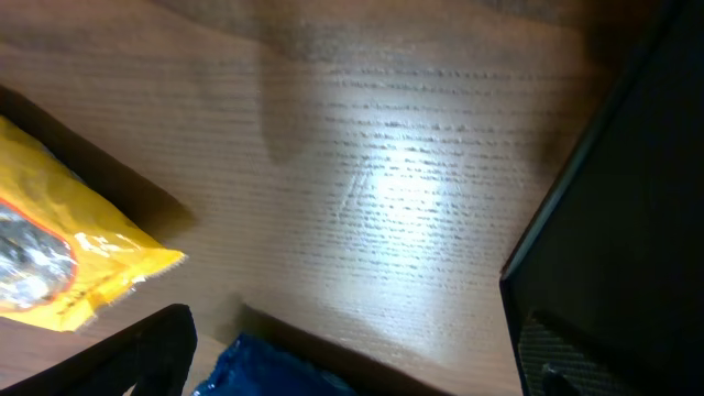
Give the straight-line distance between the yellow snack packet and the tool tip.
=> 0.105 m
